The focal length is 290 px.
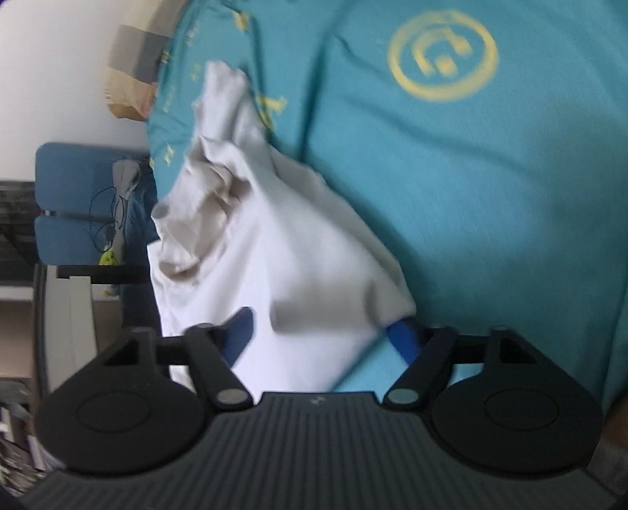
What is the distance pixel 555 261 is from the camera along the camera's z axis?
10.1cm

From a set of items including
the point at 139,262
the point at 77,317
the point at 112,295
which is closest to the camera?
the point at 77,317

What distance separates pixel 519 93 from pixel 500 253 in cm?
8.6

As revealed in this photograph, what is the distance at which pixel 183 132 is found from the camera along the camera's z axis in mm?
483

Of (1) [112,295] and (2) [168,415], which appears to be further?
(1) [112,295]

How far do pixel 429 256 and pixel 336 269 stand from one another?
2.02 inches

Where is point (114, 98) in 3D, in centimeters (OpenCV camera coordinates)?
(-79.0, -55.8, 81.4)

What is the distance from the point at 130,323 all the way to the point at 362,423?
1.541 meters

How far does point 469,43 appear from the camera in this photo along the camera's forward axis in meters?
0.131

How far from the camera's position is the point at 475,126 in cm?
13.0

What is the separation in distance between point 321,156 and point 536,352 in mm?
183

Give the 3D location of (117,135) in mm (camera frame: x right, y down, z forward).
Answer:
(-930, -496, 1039)

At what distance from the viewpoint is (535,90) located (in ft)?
0.347

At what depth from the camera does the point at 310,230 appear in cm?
15.5

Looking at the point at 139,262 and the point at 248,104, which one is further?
the point at 139,262

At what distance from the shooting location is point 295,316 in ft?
0.466

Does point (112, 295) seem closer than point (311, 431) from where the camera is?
No

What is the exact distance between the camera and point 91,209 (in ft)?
3.653

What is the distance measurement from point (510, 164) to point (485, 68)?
0.062 m

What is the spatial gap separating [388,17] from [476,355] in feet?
0.770

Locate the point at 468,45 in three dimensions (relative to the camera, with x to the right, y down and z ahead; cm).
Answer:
(9.2, -12.1, 13.1)

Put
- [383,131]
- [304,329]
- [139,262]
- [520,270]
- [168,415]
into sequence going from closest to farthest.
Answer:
[168,415] → [520,270] → [304,329] → [383,131] → [139,262]

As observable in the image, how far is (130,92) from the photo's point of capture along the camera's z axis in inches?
30.11
